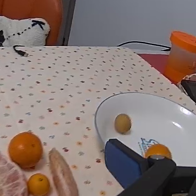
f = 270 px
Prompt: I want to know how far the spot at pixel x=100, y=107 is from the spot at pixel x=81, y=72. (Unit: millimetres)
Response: roughly 188 millimetres

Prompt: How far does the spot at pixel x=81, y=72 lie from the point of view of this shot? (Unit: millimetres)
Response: It's 561 millimetres away.

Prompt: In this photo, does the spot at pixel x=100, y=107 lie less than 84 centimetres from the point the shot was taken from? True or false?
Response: True

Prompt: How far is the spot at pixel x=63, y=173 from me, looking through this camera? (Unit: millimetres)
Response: Roughly 275 millimetres.

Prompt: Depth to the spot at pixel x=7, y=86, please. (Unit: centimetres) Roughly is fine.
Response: 45 centimetres or so.

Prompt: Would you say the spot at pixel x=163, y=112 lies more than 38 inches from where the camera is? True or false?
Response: False

